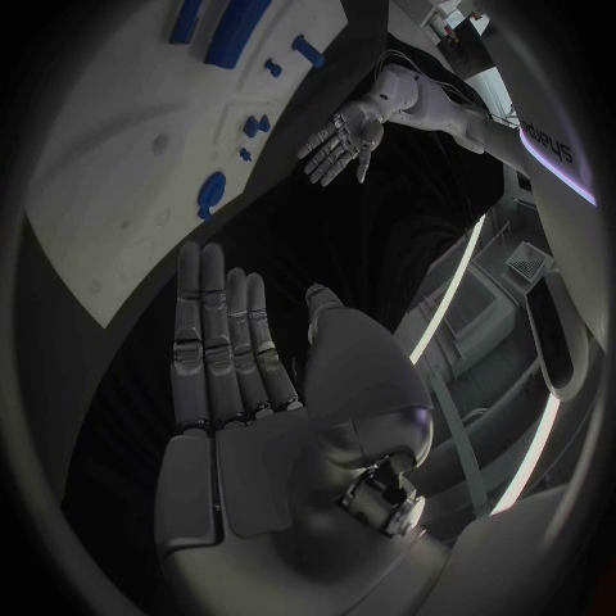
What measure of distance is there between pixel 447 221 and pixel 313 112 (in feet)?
4.516

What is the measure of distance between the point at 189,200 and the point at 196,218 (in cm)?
7.0

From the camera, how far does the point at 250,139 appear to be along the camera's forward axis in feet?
0.840

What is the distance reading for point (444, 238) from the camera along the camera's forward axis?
1.173 metres

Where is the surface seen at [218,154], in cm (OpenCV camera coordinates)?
(-13.3, -19.2, 21.3)

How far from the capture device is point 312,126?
466 mm

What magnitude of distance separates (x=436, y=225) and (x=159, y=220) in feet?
5.271

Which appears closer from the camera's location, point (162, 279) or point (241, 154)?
point (241, 154)

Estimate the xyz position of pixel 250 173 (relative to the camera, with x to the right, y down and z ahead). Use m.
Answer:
(-0.136, -0.276, 0.385)

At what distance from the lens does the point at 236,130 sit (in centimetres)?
20.1

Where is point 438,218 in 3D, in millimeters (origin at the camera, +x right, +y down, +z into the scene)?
(1064, -562, 1059)

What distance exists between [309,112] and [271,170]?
7.53 inches

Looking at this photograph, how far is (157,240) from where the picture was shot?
209 mm

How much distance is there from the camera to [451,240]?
1197 millimetres

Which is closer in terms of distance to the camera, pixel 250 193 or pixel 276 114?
pixel 276 114

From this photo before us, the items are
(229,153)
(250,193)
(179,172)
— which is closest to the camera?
(179,172)

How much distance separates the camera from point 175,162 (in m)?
0.141

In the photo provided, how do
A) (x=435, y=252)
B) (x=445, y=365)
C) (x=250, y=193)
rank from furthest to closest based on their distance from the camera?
(x=445, y=365)
(x=435, y=252)
(x=250, y=193)

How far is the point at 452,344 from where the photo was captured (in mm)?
1785

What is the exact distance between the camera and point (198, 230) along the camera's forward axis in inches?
13.21

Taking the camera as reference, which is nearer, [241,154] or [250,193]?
[241,154]

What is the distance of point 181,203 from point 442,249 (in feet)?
5.734

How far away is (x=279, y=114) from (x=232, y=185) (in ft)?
0.534
